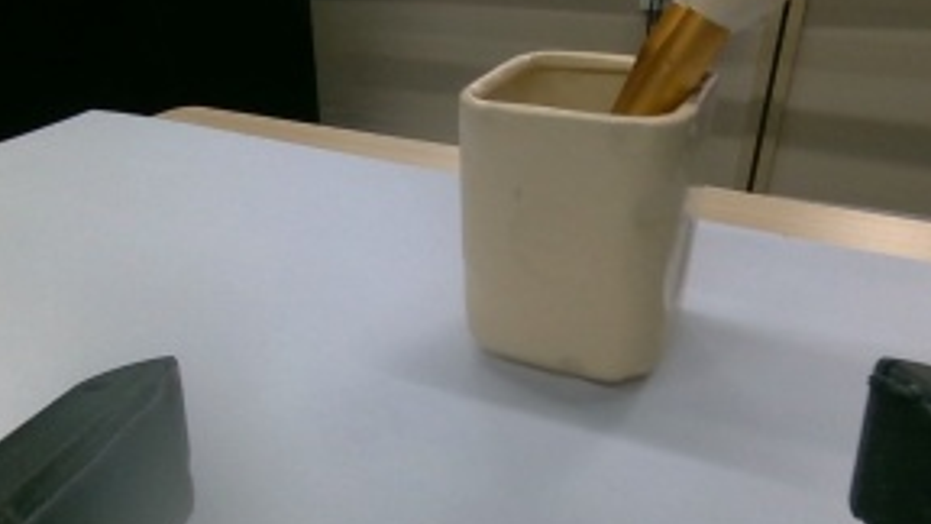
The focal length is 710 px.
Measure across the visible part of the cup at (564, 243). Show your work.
True size ~ 13.0 cm
Opposite edges: (548, 367), (591, 53)
Size in pixels = sqrt((591 - 548)**2 + (367 - 53)**2) = 317 px
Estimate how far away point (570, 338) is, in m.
0.268
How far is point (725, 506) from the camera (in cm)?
22.9
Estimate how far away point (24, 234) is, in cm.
42.3
